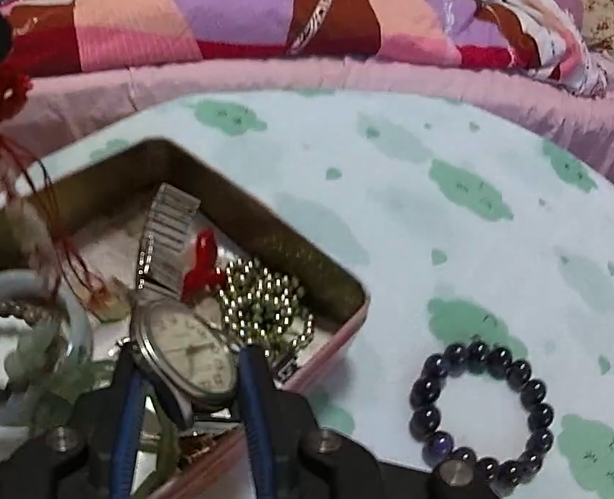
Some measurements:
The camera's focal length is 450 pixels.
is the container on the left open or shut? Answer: it's open, with no lid on it.
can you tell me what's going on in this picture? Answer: a gripper is reaching for a watch in a tin of jewelry, on a pale surface with green patches, with a dark beaded bracelet lying nearby.
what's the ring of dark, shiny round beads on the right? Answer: a beaded bracelet
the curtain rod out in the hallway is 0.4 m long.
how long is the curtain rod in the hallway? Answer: the curtain rod is 0.4 m long.
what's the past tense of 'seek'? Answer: sought
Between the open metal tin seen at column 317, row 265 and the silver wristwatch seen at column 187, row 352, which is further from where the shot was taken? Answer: the open metal tin
